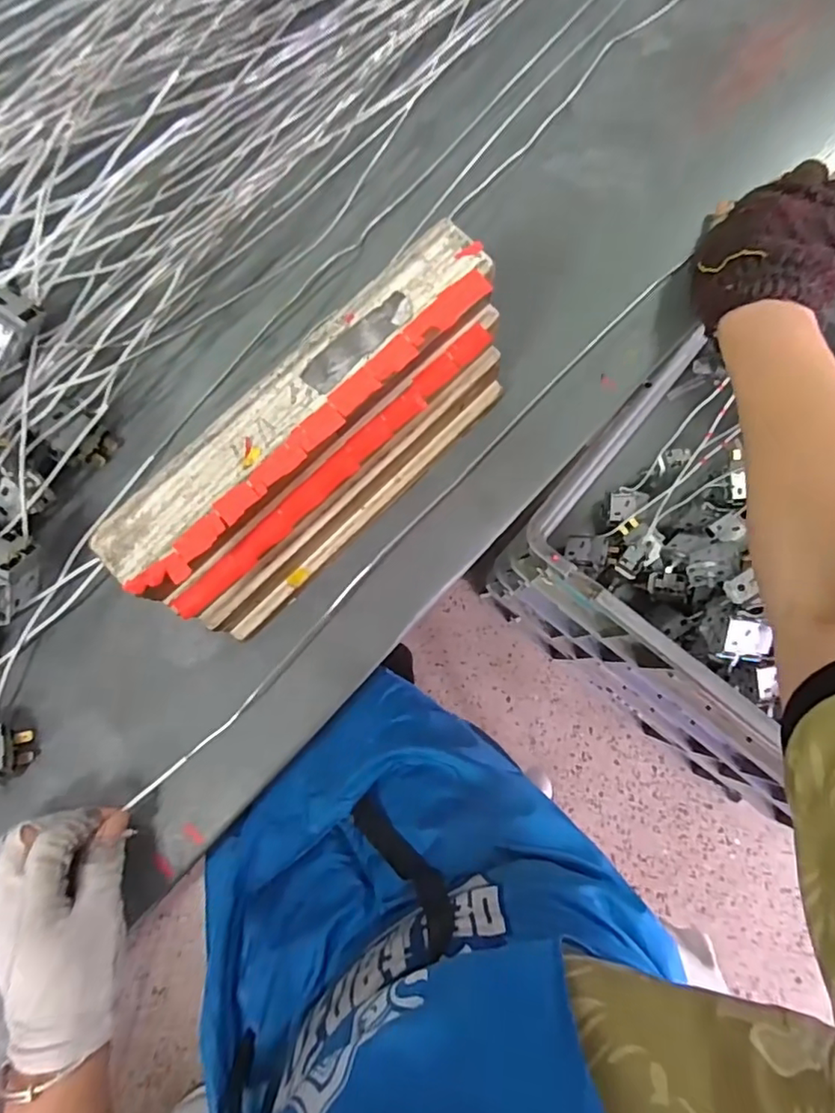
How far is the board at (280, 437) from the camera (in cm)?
35.0
